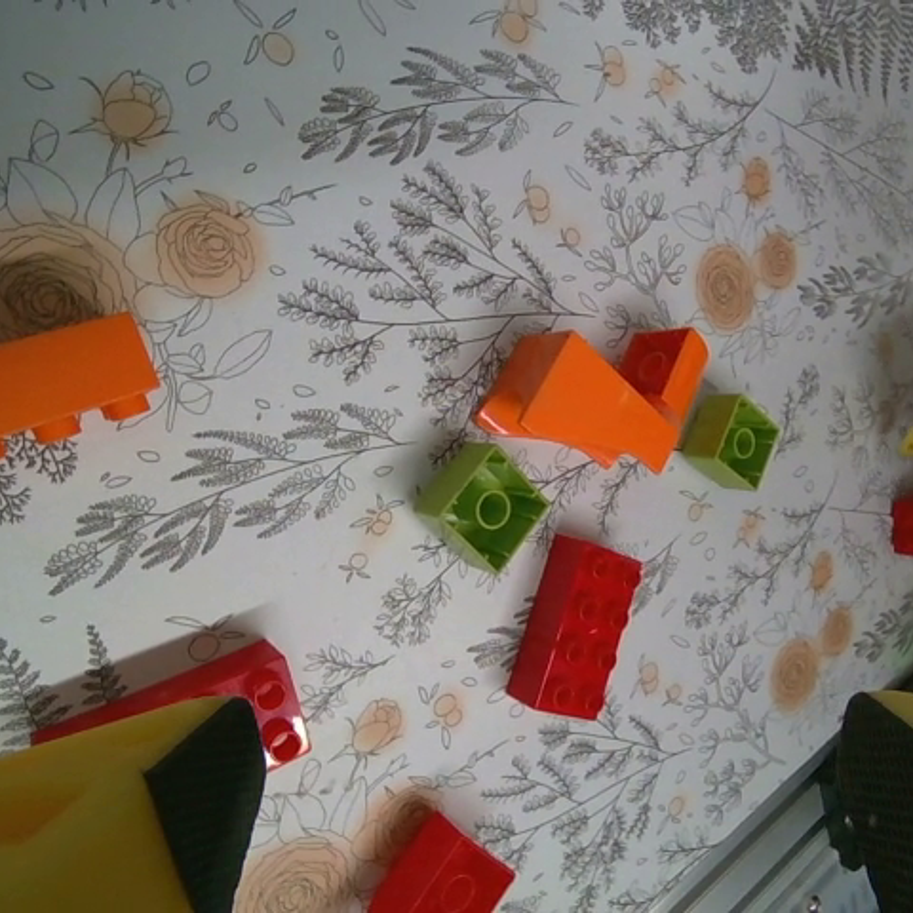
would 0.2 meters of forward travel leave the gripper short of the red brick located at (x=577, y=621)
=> No
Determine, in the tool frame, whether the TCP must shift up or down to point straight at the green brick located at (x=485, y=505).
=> Down
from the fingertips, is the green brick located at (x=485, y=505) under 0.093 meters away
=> No
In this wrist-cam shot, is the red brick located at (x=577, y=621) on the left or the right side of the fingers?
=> Right
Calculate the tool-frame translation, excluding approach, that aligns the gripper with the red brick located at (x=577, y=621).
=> Right 0.013 meters / down 0.101 meters
